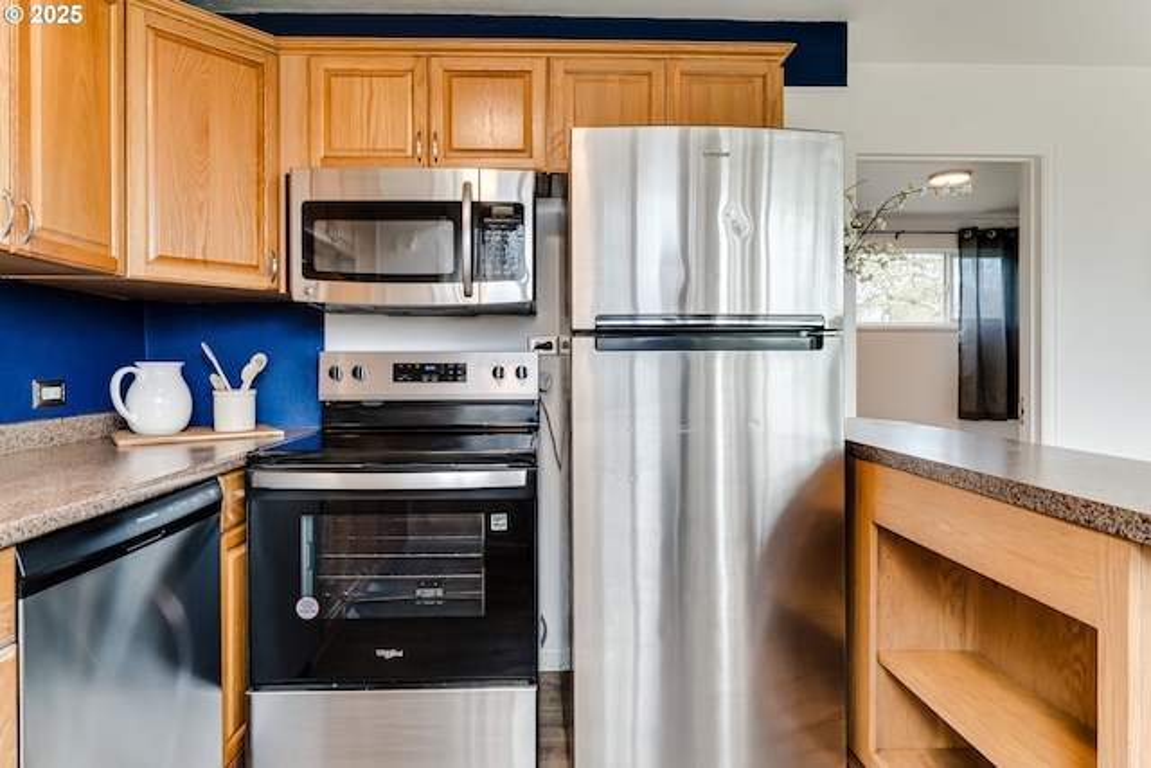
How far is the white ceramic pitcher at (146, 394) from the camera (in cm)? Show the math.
Endpoints: (110, 399), (192, 399)
Real size ≈ 25.1 cm
Size in the image = 192 − 110 = 82 px
Focal length ≈ 620 px
Depth = focal length × real size ÷ size in the image = 620 × 25.1 ÷ 82 = 189.8 cm
